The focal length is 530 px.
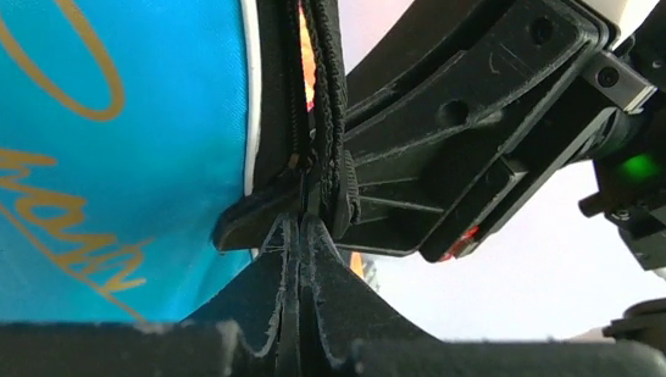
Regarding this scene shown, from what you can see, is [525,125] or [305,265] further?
[525,125]

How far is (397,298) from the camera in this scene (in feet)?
3.101

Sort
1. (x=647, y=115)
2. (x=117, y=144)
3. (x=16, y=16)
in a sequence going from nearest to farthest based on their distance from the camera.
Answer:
(x=16, y=16) < (x=117, y=144) < (x=647, y=115)

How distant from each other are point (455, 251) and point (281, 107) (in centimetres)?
10.1

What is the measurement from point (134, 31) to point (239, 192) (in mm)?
62

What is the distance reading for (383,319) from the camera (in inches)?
3.17

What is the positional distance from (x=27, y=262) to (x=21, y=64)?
0.226 ft

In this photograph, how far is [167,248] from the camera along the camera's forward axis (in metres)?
0.159

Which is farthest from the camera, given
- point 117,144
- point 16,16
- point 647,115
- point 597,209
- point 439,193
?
point 597,209

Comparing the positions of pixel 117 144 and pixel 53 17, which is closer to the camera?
pixel 53 17

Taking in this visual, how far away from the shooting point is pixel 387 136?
161 mm

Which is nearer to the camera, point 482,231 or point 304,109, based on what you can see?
point 304,109

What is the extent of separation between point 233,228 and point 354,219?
0.046 metres

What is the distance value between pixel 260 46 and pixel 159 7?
0.024 metres

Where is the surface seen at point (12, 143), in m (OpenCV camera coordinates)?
(-0.074, -0.010, 0.117)

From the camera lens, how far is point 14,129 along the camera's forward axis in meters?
0.115

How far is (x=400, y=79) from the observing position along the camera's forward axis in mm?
168

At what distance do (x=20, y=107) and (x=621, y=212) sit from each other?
0.253m

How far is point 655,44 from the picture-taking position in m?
0.206

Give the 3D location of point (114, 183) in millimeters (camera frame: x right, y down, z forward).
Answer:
(-56, -1, 132)

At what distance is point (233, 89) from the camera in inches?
4.85

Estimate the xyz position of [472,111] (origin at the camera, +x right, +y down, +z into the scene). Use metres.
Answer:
(0.041, -0.023, 0.157)

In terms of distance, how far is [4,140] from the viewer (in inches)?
4.58
